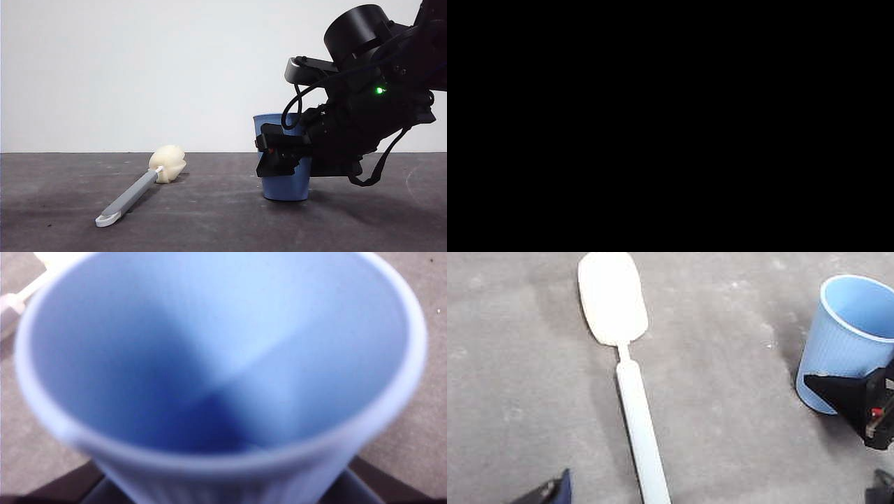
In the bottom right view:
- What's the distance between the gripper's fingertips and the brush seen at column 635, row 427?
A: 0.637 m
B: 0.136 m
C: 1.376 m
D: 0.295 m
- D
